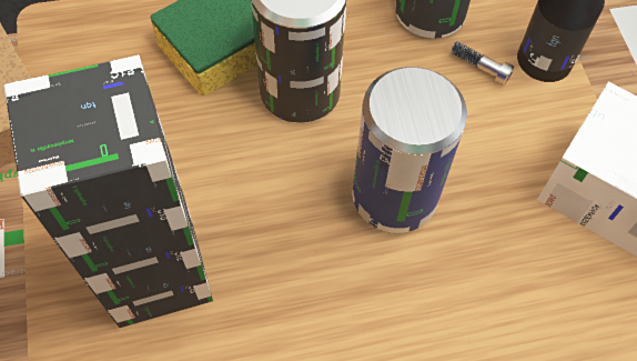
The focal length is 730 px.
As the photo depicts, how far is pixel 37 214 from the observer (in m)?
0.354

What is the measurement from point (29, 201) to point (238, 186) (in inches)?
9.14

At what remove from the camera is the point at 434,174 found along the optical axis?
471mm

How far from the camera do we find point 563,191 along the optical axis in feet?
1.748

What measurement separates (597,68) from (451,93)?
23.4cm

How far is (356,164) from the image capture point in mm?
511

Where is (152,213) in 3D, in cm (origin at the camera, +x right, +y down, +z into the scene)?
(-8.7, 1.8, 38.6)

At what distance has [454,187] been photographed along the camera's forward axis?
566 mm

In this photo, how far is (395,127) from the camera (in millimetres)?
446

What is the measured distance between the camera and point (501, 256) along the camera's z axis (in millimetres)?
537

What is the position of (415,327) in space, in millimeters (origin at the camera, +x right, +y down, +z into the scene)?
(69, 104, 510)

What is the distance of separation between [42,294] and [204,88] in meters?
0.200

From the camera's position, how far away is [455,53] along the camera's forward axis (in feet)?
2.028

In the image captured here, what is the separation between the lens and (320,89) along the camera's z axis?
55.4 cm

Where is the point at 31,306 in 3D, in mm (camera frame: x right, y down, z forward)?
(-200, 88, 514)
